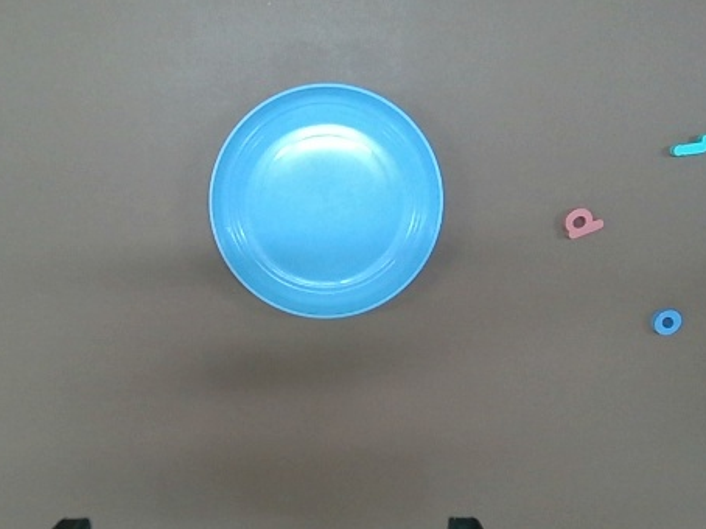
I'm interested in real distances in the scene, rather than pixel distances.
Straight-line distance, the spot at (x=59, y=441) to the spot at (x=145, y=193)? No need to be exact. Straight line: 26cm.
Estimate, in the real 3D scene, the distance from the spot at (x=72, y=515) to the spot at (x=473, y=31). No need to be exact. Straight line: 59cm.
Say the depth of the spot at (x=72, y=515). No need to be exact. Approximately 57cm.
In this photo, does the spot at (x=220, y=223) lie less than 30cm from the point the shot was taken from? Nope
Please tell me the depth of the spot at (x=604, y=254) as seen from the camera. No need to be exact. Close to 57cm.
Estimate how far from the lens the spot at (x=473, y=31) is. No need to be exact. About 52cm.
